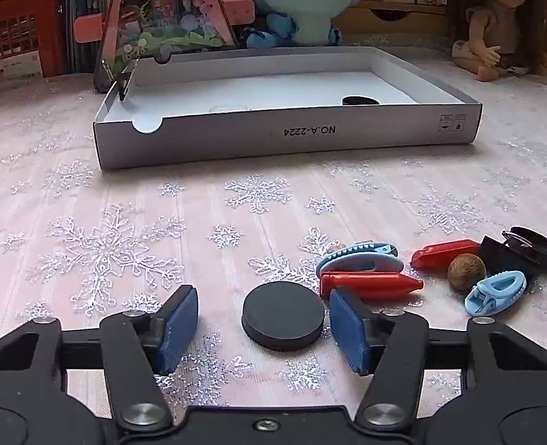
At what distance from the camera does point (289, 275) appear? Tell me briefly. From where the picture was taken, point (289, 275) is about 19.0 centimeters away.
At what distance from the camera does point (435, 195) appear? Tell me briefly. From where the picture was taken, point (435, 195) is about 24.8 centimeters away.
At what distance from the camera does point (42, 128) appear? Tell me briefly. From where the picture was taken, point (42, 128) is about 33.3 centimeters away.
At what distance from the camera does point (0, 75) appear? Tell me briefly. From where the picture was taken, point (0, 75) is about 45.8 centimeters away.
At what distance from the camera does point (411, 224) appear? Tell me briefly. From where the picture was taken, point (411, 224) is about 22.1 centimeters away.
